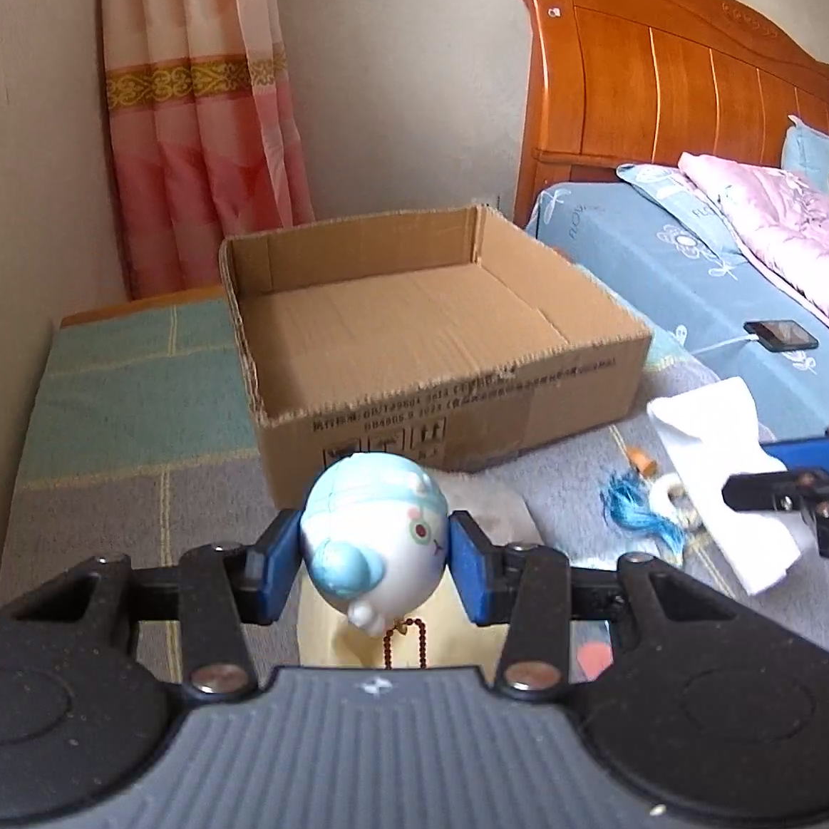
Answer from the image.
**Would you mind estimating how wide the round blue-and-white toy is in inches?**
1.7 inches

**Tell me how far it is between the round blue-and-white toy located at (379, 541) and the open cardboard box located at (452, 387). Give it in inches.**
6.2 inches

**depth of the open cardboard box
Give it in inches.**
10.7 inches

